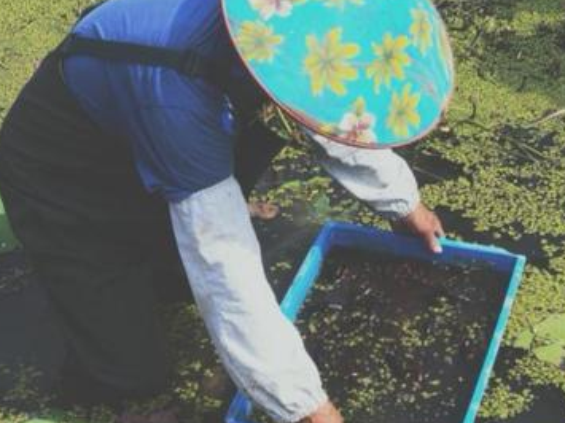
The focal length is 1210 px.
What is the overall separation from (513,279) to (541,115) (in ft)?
1.99

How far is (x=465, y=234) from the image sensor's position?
7.97 feet

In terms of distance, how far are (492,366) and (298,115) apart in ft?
2.62

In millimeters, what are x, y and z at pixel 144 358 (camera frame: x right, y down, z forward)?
(-237, 253, 2111)

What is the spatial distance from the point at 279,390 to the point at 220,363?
467mm

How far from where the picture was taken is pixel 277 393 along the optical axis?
1774 mm

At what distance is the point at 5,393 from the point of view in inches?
86.5

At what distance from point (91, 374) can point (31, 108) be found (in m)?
0.48

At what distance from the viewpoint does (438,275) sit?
2313 millimetres

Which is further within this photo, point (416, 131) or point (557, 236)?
point (557, 236)

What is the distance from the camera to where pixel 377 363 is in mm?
2176

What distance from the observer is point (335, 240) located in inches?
93.5

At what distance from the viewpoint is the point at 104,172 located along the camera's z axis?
6.52 feet

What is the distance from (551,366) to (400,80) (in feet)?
2.58

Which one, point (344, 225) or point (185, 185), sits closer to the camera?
point (185, 185)

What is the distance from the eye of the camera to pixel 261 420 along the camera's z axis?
205cm

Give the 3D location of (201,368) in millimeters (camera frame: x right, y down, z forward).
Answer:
(-146, 283, 2215)

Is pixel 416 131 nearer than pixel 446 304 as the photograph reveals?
Yes

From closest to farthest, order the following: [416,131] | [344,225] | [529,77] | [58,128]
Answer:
1. [416,131]
2. [58,128]
3. [344,225]
4. [529,77]

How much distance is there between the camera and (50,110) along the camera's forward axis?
6.42ft

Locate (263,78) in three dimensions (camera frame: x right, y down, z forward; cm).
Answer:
(-2, -17, 151)

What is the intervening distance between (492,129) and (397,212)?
62cm

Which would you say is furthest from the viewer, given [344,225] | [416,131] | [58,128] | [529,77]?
[529,77]
